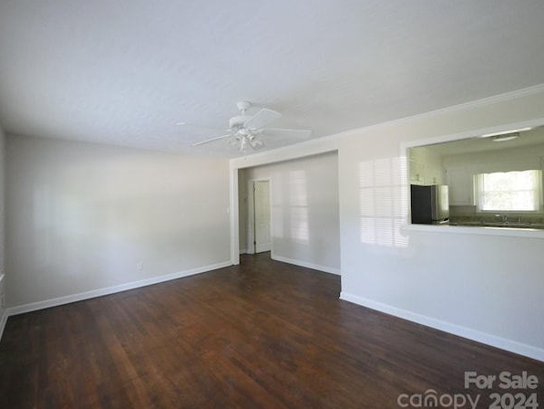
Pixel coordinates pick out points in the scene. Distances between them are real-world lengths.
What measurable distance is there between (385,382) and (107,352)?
2609mm

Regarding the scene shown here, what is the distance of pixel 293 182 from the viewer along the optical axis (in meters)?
5.65

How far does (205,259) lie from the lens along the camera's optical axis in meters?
5.21

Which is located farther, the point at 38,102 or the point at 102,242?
the point at 102,242

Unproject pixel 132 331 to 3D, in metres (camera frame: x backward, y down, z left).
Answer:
(-2.81, 1.47, 1.62)

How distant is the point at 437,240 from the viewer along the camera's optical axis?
2828 millimetres

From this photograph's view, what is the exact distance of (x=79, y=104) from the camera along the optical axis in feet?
7.75

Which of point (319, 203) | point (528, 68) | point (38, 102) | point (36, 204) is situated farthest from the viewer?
point (319, 203)

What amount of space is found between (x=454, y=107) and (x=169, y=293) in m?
4.54

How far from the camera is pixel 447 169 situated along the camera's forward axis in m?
5.11

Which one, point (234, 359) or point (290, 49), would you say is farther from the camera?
point (234, 359)

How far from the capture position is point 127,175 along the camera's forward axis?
13.8ft

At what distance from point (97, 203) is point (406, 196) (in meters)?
4.54

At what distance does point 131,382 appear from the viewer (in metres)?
2.00

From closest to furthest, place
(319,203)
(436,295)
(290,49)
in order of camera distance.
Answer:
(290,49) < (436,295) < (319,203)

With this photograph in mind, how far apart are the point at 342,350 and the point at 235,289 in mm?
2133

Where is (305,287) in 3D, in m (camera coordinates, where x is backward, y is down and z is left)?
(-4.22, 1.41, -0.57)

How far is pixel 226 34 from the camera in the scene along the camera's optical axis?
1418 mm

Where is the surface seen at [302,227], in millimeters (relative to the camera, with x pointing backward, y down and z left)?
(-5547, 524, -672)

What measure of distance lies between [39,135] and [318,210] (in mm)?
4736

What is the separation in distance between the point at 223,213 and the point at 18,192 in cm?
330

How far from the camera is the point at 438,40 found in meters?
1.53

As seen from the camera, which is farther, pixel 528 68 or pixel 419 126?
pixel 419 126
